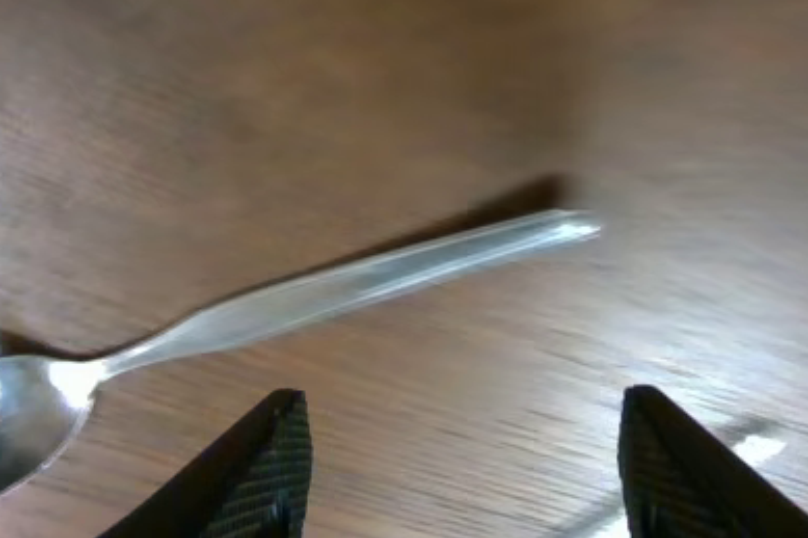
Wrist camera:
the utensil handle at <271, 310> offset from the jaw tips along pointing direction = 3.3 centimeters
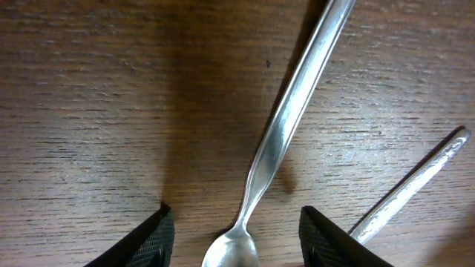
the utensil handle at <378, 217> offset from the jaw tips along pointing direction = 1.3 centimeters
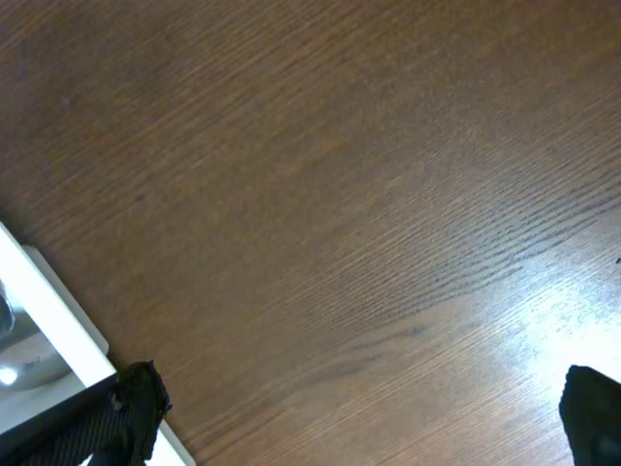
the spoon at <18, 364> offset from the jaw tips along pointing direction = 12.0 centimeters
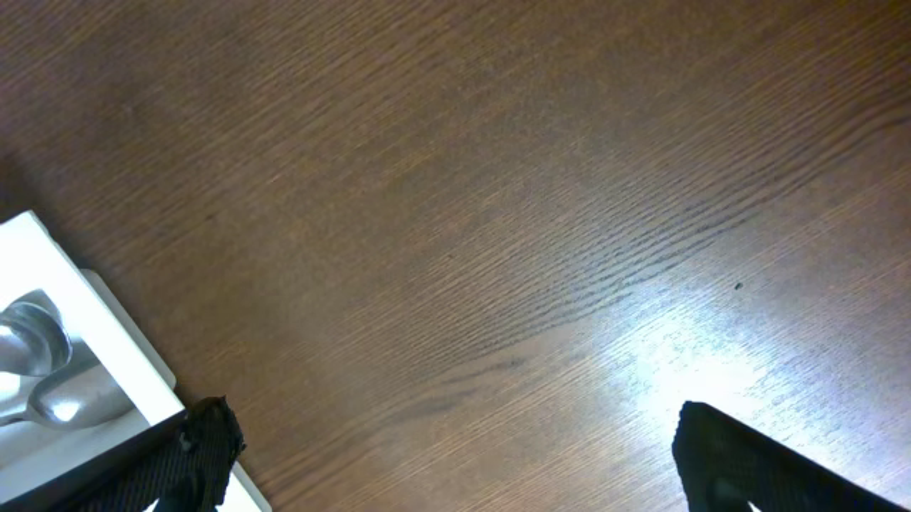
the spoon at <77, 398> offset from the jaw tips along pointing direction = 12.0 centimeters
